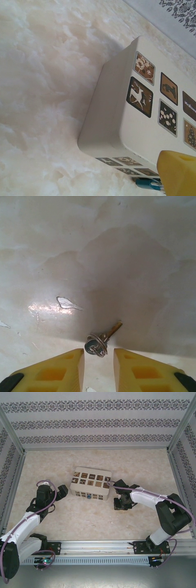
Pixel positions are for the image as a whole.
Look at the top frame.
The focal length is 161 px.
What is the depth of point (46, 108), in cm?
21.4
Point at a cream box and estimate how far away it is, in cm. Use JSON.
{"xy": [112, 122], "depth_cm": 17.3}
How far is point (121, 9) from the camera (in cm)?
40.9
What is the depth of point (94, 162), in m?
0.22
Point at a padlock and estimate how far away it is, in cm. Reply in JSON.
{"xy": [148, 183], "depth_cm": 22.3}
